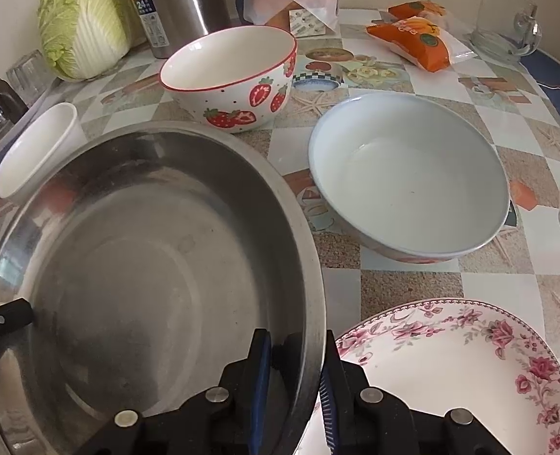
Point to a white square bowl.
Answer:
[39,145]

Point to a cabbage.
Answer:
(83, 18)

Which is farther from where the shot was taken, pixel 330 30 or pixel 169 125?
pixel 330 30

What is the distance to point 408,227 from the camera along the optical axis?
0.544 feet

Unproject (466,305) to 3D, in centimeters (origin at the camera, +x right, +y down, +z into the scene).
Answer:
(9.3, 3.6, 12.4)

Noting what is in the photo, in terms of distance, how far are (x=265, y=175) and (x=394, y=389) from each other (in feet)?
0.413

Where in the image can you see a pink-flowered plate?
[451,393]

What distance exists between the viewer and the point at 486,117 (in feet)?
0.749

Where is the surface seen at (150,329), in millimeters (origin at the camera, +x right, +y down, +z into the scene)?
(-68, 52, 139)

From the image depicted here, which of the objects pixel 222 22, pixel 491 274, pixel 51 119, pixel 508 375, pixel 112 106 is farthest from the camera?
pixel 222 22

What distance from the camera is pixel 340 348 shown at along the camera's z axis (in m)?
0.125

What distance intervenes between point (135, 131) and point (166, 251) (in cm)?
7.7

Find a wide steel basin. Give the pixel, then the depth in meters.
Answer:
(136, 257), 0.160 meters

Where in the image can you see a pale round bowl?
[408,174]

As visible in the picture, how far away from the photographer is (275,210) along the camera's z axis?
128mm

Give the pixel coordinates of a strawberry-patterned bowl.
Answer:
(233,78)

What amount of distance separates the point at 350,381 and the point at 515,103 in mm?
353

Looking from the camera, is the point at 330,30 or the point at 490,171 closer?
the point at 490,171

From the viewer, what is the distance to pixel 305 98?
25.7 cm

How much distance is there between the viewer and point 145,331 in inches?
5.45

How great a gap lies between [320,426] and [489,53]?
1.593 feet

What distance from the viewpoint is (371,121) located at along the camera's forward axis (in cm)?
17.3

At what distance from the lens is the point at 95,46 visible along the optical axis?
0.314 meters
